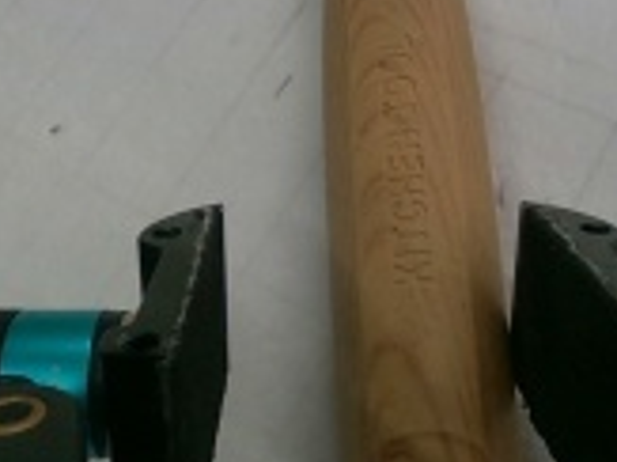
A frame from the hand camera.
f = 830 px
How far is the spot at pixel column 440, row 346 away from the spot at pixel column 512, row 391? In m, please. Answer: 0.010 m.
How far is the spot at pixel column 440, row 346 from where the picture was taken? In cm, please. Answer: 9.6 cm.
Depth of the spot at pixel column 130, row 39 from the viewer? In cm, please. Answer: 15.5 cm.
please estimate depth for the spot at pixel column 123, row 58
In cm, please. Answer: 15.4 cm.
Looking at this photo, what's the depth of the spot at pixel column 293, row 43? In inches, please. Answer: 5.7 in.
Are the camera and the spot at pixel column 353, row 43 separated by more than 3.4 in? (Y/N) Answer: Y.
